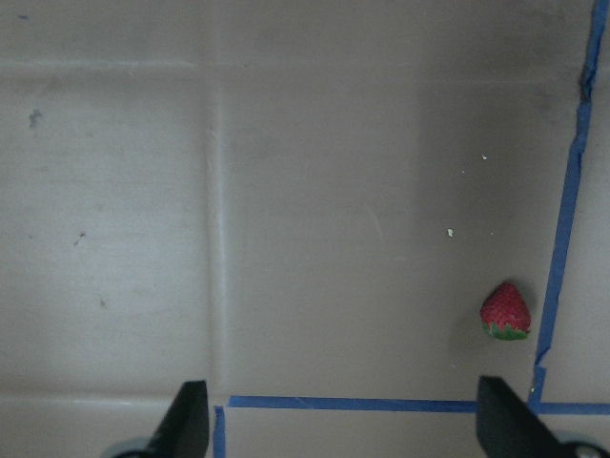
**Question:** how wide is the red strawberry, more than 16 mm? Format: JSON
**Answer:** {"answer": true}

**Question:** Range to the red strawberry in millimetres? Format: JSON
**Answer:** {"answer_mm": 278}

